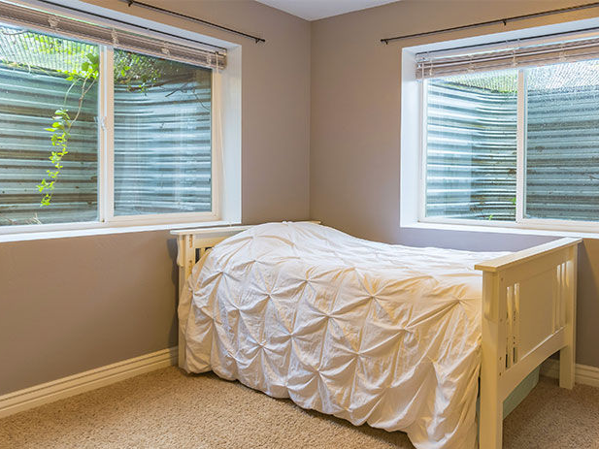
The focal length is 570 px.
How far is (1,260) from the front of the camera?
2.33 m

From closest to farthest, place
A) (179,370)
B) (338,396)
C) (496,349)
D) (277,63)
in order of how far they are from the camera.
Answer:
(496,349) < (338,396) < (179,370) < (277,63)

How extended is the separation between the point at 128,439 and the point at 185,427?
228 mm

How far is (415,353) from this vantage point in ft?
6.73

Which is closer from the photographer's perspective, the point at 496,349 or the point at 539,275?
the point at 496,349

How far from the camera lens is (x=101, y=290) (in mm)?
2708

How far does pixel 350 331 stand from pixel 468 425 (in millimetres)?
564

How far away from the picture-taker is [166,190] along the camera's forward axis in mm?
3177

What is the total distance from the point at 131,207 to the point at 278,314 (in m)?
1.06

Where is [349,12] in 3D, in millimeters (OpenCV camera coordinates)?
(310, -1331, 3543)

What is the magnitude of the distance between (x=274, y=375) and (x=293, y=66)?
2026 mm

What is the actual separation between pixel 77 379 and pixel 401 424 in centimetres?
151

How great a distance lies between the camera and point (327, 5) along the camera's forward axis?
3.42 metres

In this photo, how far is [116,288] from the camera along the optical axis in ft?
9.08

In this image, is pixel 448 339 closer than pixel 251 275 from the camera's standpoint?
Yes

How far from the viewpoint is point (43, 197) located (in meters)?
2.65

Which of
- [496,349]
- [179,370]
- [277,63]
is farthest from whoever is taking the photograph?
[277,63]

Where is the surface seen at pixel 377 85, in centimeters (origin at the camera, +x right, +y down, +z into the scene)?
(48, -85, 347)

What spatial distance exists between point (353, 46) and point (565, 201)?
156cm

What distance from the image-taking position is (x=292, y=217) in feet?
12.2

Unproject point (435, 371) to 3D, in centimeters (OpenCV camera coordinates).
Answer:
(48, 52, 199)

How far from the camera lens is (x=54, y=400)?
2.54 metres

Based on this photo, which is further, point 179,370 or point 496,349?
point 179,370
